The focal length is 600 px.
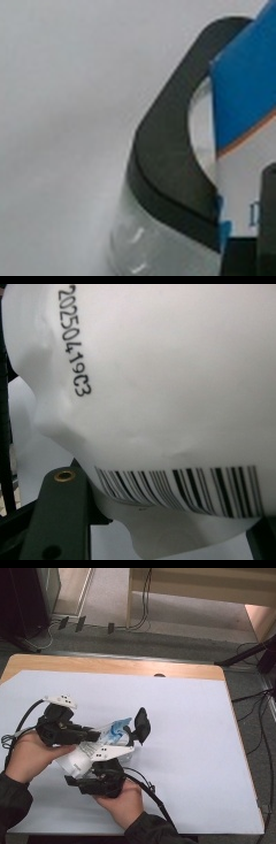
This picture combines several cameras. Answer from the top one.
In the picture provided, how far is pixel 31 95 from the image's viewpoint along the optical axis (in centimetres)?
26.5

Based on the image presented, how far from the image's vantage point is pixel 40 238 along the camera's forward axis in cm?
23.2

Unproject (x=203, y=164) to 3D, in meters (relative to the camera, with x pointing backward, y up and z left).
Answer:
(-0.162, -0.007, -0.018)

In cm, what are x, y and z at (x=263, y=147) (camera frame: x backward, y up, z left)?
(-12.7, -0.2, -2.7)

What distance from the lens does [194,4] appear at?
30.8 centimetres

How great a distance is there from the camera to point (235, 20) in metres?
0.191

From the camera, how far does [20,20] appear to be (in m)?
0.286

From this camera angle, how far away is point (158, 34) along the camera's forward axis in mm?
294

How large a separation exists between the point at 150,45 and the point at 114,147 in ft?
0.193

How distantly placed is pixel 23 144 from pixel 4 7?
0.071 metres

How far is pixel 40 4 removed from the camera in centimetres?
29.2

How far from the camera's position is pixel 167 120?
0.169 meters

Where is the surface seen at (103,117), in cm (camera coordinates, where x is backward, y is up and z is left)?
(-26.4, 0.8, 1.3)

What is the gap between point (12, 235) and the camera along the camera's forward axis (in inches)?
9.10
